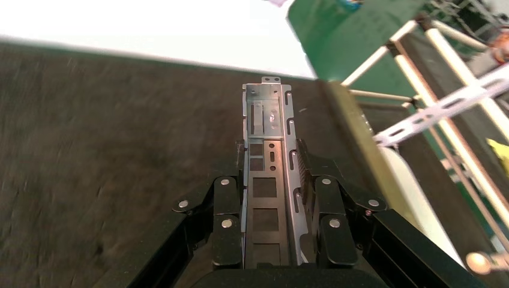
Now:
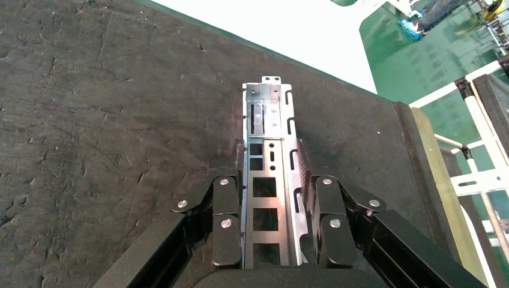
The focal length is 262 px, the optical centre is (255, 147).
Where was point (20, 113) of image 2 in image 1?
out of view
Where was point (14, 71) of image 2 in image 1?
out of view
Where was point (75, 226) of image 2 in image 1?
[57, 237]
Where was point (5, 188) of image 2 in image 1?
out of view
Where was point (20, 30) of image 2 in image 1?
out of view
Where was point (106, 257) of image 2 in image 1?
[87, 253]
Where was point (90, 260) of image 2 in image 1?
[75, 257]
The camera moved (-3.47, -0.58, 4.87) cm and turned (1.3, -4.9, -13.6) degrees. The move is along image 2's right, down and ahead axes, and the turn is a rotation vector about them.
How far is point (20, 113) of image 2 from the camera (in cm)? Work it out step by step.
Same point in image 1: out of view, so can't triangulate
Depth by eye ≈ 12.4 cm
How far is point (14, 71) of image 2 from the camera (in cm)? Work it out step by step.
Same point in image 1: out of view, so can't triangulate
Depth by eye ≈ 13.0 cm
